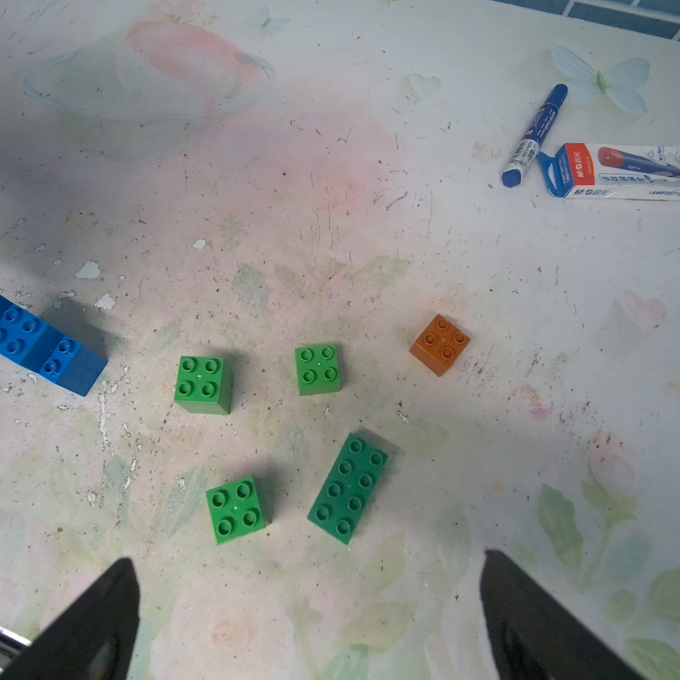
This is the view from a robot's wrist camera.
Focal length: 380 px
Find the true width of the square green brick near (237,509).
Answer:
~3.2cm.
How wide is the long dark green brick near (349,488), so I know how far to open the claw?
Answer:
~3.2cm.
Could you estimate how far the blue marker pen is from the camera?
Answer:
~35.3cm.
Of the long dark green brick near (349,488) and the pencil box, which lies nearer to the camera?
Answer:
The long dark green brick.
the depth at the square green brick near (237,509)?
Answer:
~24.3cm.
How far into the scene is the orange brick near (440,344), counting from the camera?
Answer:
~29.3cm.
